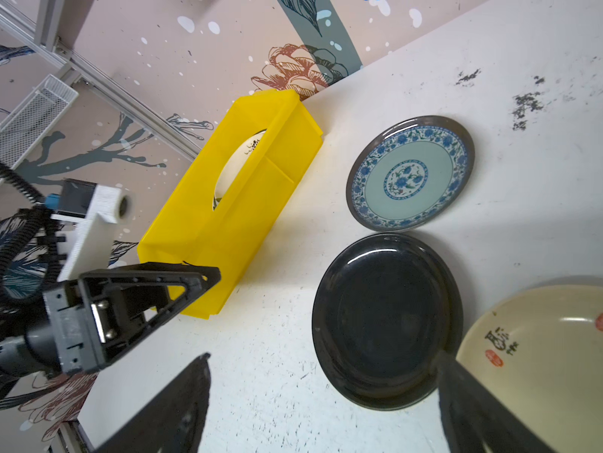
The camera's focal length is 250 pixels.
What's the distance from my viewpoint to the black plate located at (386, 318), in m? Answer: Its depth is about 0.241 m.
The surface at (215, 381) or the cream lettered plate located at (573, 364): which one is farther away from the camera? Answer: The surface at (215, 381), it's more distant.
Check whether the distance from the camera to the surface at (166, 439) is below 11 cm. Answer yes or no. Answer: Yes
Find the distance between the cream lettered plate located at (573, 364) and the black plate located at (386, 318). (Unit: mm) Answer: That's roughly 131 mm.
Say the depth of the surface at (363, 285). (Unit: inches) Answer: It's roughly 10.6 in from the lens.
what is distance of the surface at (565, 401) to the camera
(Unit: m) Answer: It's about 0.147 m away.
